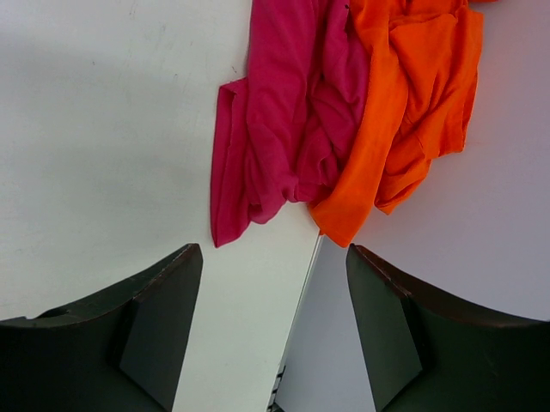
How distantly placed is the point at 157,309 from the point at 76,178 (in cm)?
17.2

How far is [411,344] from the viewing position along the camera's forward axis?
7.9 centimetres

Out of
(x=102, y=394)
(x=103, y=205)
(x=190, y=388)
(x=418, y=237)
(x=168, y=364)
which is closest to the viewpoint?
(x=102, y=394)

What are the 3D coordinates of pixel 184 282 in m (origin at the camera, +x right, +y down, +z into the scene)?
(-0.032, 0.029, 0.123)

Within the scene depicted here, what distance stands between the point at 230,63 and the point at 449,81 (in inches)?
8.62

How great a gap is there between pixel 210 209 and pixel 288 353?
317 millimetres

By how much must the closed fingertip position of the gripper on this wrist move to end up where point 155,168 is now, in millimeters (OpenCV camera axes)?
(-91, -49, 114)

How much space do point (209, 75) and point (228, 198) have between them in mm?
106

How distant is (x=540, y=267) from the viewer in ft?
1.092

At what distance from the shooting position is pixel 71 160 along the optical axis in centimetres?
22.2

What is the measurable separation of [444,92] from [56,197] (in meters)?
0.353

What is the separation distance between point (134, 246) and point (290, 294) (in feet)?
0.749

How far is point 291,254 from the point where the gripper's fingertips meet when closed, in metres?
0.266

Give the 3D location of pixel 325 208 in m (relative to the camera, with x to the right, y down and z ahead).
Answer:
(0.055, 0.004, 0.353)

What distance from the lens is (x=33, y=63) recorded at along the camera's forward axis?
0.193m

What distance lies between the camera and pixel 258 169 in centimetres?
30.1

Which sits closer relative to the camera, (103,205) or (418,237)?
(103,205)

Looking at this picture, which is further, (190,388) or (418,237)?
(418,237)

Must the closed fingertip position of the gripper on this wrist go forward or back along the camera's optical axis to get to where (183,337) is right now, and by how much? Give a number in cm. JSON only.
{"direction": "back", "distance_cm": 2.7}

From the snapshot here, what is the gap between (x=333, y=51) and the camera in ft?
0.923

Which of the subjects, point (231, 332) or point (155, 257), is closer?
point (155, 257)

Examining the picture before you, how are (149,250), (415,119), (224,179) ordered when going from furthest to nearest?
(415,119)
(224,179)
(149,250)

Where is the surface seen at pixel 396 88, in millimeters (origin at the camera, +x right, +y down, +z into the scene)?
(118, -110, 318)

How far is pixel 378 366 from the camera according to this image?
0.104m

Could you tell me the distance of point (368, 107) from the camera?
0.946ft

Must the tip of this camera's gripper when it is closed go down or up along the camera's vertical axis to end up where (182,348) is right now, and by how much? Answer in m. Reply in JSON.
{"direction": "down", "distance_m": 0.031}

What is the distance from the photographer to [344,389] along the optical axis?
468mm
